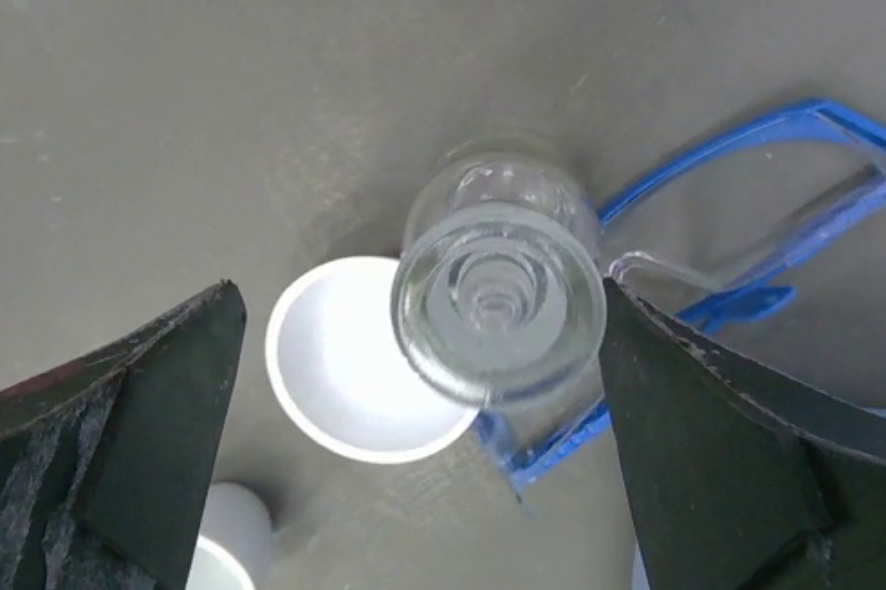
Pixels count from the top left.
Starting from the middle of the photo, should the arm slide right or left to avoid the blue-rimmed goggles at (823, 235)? left
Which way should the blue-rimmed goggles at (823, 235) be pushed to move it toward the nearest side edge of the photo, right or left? right
